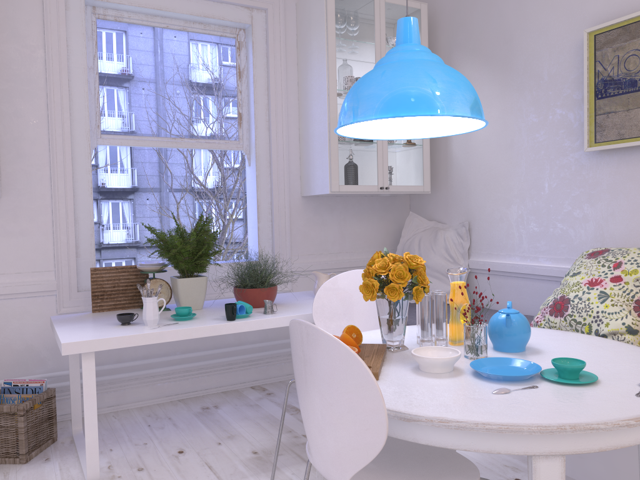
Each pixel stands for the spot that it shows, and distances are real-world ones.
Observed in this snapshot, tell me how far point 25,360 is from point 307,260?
1.81 metres

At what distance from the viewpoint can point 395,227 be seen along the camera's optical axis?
166 inches

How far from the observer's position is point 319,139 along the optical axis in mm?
3563

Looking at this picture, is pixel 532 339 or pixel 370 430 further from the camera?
pixel 532 339

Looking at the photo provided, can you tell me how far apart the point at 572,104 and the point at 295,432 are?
2.29 meters

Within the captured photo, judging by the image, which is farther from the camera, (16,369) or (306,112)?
(306,112)

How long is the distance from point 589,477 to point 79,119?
3089 mm

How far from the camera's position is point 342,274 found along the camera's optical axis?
8.45 ft

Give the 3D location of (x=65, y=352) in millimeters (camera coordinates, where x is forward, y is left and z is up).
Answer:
(2194, 1008, -444)

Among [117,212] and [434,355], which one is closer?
[434,355]

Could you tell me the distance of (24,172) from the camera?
3.00 meters

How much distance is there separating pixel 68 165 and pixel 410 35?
2.08 meters

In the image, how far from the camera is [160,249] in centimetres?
284

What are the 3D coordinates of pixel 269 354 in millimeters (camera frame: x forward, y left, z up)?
(3666, 333, -755)

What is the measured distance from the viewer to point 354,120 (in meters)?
1.92

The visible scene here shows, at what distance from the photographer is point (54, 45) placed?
10.0ft

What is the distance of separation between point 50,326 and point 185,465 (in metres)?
1.21

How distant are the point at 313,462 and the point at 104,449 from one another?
167 centimetres

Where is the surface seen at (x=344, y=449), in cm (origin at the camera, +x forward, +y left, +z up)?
(128, -6, -49)

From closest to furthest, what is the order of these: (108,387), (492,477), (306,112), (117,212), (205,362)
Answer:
(492,477) < (108,387) < (205,362) < (306,112) < (117,212)

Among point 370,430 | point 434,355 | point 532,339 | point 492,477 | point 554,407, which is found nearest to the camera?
point 370,430

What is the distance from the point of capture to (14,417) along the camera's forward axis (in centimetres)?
253

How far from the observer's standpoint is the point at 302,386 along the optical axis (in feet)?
4.53
